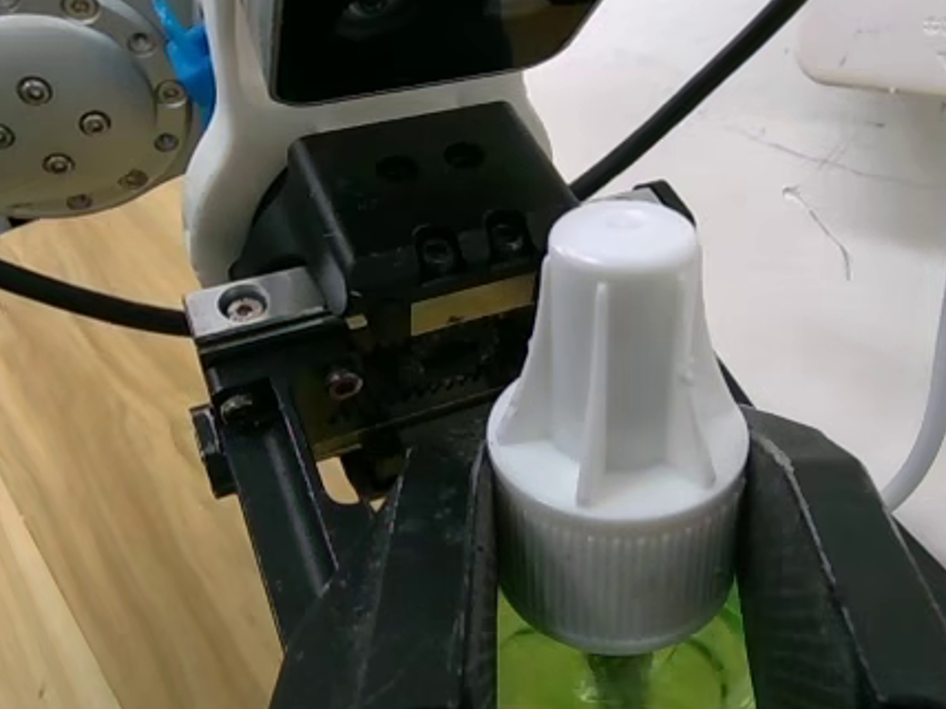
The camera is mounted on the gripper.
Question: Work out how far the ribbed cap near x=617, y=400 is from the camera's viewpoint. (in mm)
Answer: ~76 millimetres

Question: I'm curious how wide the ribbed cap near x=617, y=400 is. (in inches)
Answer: ~1.0 inches

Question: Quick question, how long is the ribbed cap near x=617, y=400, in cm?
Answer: ~4.3 centimetres

